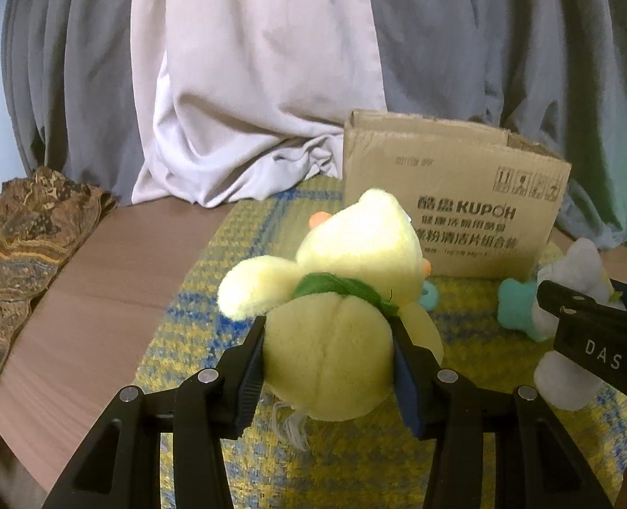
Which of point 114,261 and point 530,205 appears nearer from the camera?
point 530,205

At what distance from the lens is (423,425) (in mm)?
60

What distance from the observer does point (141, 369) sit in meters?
0.21

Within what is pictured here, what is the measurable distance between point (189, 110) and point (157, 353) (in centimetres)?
35.0

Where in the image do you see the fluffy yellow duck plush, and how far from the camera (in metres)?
(344, 298), 0.109 metres

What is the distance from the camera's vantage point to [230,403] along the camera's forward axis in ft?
0.22

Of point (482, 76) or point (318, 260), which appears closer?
point (318, 260)

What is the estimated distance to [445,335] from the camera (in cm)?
22.6

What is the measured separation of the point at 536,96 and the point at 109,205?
2.819ft

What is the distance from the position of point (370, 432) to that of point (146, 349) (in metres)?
0.21

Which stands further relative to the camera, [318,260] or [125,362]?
[125,362]

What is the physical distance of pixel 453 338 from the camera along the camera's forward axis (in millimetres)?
222

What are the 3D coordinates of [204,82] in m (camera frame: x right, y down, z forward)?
(-0.162, -0.249, 0.332)

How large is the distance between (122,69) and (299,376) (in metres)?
0.69

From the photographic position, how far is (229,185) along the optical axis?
1.499 ft

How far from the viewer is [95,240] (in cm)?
41.1

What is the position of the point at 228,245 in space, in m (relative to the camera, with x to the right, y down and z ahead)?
(-0.112, -0.012, 0.359)

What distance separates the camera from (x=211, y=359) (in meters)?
0.22
